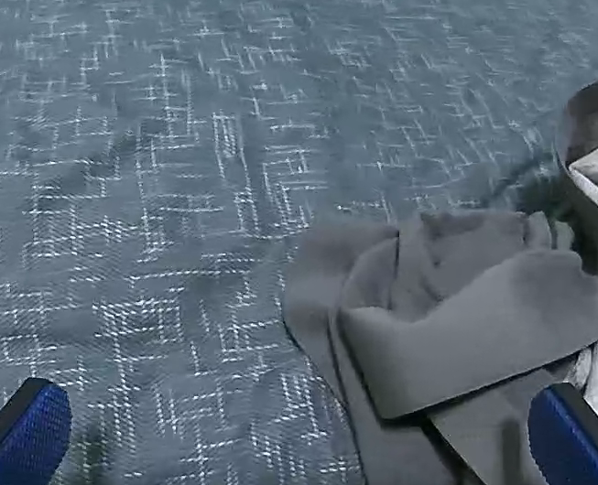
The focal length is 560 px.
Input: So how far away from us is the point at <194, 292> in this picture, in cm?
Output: Roughly 16.9 cm
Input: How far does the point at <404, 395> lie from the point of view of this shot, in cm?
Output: Roughly 14.9 cm
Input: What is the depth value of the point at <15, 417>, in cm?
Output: Roughly 9.1 cm
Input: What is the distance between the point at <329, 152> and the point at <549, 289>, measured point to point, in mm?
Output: Roughly 98 mm
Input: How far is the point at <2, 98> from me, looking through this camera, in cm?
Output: Roughly 18.7 cm
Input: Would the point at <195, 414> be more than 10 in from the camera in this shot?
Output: No
